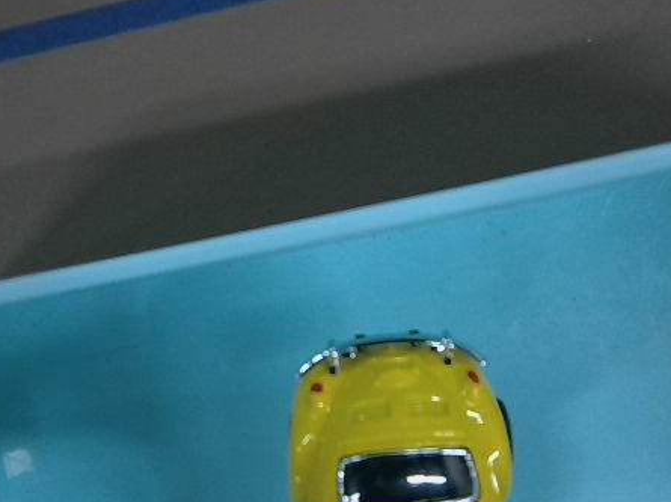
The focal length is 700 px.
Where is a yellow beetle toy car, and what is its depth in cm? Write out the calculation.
Pixel: (398, 427)
Endpoints: (290, 460), (511, 460)
Size in pixels = 511 - 290 = 221 px
Real size ≈ 4.4 cm
Depth = focal length · real size / size in pixels = 700 · 4.4 / 221 = 13.9 cm
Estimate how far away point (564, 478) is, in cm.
22.5
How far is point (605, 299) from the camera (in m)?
0.221
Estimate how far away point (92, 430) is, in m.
0.232
